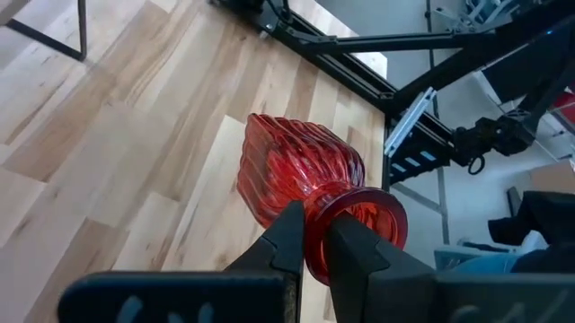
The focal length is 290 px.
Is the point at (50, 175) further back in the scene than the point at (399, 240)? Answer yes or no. yes
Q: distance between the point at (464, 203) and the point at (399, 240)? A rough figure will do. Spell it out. two hundred seventy-four centimetres
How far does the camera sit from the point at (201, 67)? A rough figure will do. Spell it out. forty-three centimetres
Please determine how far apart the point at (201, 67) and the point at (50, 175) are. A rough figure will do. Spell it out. twenty-three centimetres
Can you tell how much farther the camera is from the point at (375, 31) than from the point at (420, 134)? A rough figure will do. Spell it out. one hundred eighty-three centimetres
